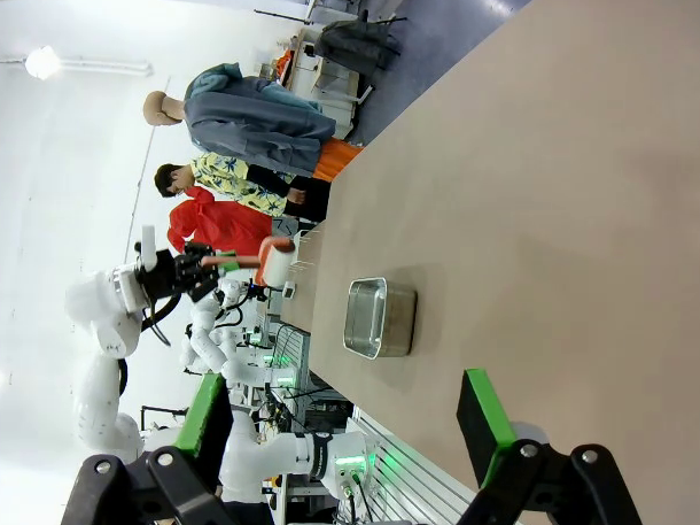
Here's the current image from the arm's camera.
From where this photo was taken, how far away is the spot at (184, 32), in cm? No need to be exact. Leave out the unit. 372
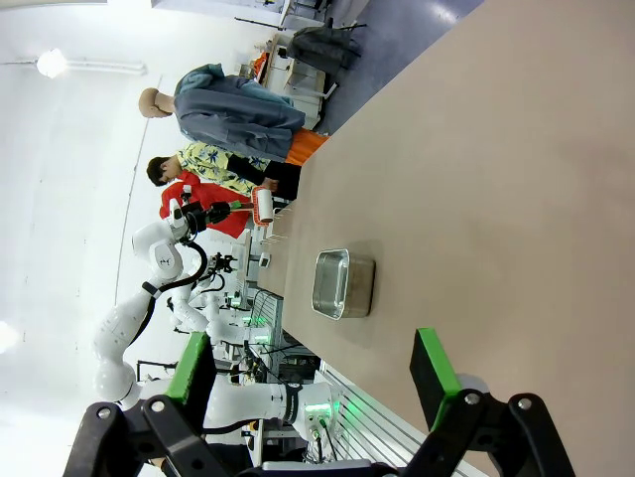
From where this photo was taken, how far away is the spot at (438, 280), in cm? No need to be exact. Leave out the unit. 46
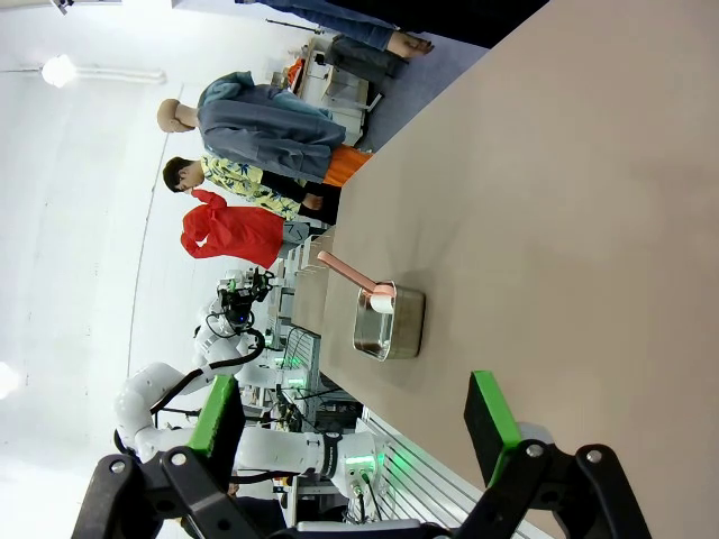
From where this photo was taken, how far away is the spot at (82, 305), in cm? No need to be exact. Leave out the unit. 378
